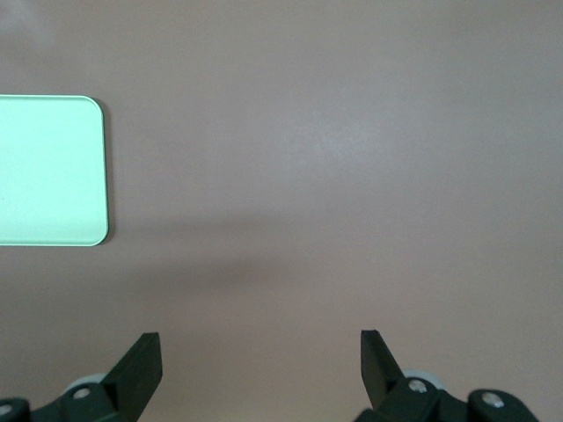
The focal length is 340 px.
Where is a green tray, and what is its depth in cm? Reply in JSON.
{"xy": [54, 198], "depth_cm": 61.1}
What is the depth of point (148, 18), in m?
0.579
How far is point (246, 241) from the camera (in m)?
0.624
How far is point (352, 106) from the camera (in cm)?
59.6
